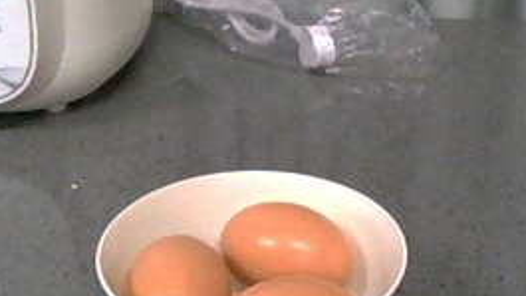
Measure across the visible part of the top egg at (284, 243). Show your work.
True size: about 5.4 cm
Edges: (221, 243), (348, 243)
Size in the image = 348 - 221 = 127 px
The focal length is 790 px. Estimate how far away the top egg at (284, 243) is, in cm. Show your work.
Depth = focal length * true size / size in the image = 790 * 5.4 / 127 = 33.6 cm
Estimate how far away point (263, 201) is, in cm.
35.1
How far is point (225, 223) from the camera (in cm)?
35.3
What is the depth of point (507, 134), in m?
0.51
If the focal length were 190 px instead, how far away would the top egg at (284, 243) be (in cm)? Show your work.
Depth = focal length * true size / size in the image = 190 * 5.4 / 127 = 8.1 cm
